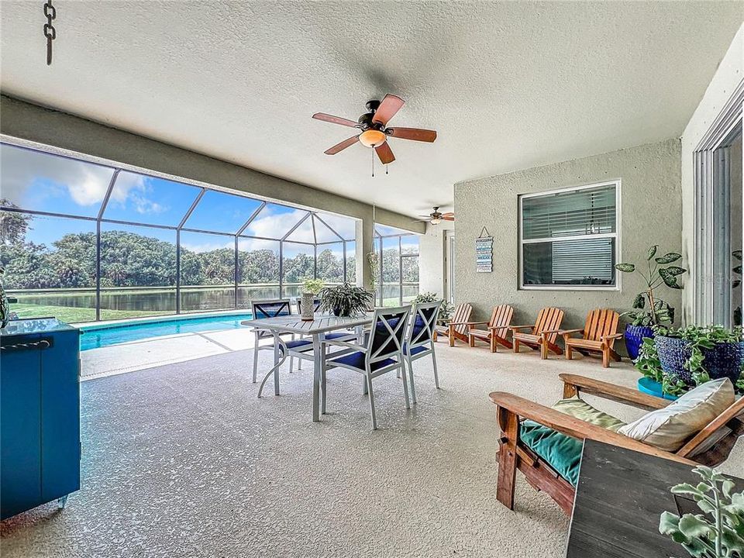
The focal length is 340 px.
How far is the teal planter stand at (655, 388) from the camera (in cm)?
252.3
